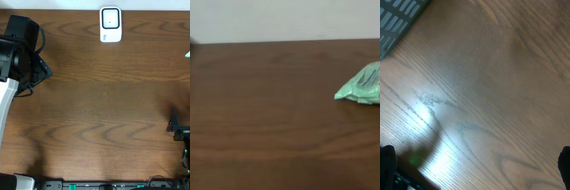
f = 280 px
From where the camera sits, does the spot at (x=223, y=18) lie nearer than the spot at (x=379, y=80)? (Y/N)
N
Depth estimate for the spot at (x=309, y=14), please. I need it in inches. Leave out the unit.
22.6
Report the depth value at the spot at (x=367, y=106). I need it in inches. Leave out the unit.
16.1
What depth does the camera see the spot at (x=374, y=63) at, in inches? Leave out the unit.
18.4
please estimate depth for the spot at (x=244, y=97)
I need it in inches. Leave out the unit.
17.1
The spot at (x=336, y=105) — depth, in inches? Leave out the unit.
16.1
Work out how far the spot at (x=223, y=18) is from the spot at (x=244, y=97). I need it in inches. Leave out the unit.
8.7
